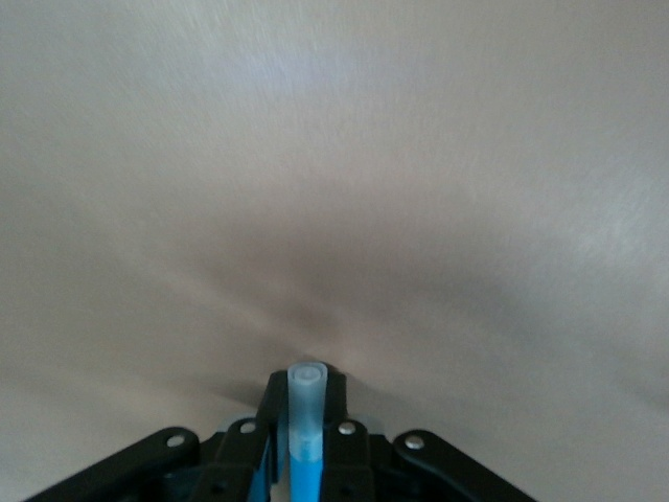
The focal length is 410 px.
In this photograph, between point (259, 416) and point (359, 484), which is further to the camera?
point (259, 416)

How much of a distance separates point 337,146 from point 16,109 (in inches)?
4.31

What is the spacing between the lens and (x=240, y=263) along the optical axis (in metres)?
0.147

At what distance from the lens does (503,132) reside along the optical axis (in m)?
0.136

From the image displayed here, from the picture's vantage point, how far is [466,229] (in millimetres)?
144

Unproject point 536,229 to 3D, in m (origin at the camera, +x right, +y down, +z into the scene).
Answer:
(0.071, -0.008, 0.143)

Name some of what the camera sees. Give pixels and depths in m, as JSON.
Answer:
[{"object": "blue marker", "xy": [306, 425], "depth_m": 0.141}]

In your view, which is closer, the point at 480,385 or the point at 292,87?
the point at 292,87

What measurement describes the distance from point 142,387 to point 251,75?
125 millimetres

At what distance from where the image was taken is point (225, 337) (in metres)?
0.154

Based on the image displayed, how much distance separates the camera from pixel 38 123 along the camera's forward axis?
0.449 ft

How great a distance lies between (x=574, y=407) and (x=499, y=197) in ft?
0.300

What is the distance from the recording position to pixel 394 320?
0.152m

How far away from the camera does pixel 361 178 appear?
0.140 metres

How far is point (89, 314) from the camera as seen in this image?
0.152 metres

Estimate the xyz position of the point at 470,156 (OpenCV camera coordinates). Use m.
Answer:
(0.046, -0.033, 0.138)

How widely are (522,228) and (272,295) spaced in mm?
93

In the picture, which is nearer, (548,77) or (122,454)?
(122,454)
